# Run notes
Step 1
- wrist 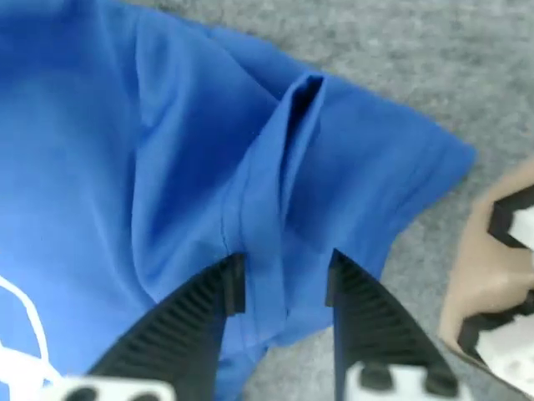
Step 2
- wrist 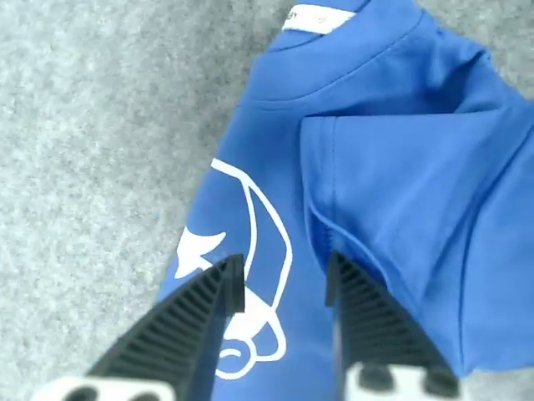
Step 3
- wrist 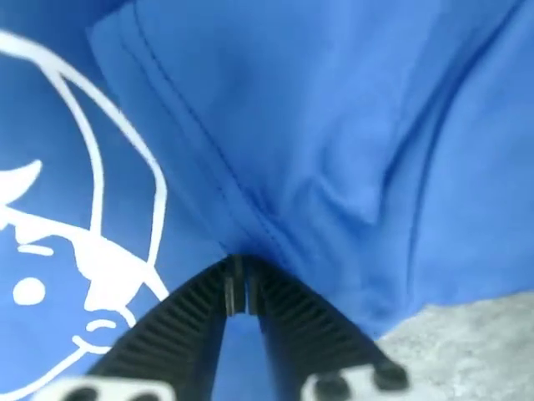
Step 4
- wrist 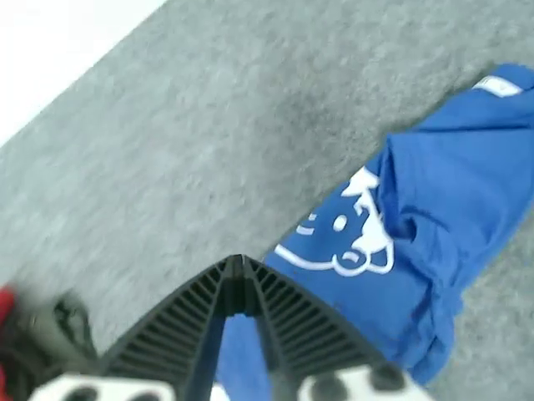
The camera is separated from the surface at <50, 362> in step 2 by twenty-three centimetres.
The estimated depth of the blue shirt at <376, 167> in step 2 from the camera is sixteen centimetres.
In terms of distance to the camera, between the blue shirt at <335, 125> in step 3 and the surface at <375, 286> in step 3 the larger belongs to the surface at <375, 286> in step 3.
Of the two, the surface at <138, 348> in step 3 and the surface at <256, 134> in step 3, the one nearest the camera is the surface at <138, 348> in step 3.
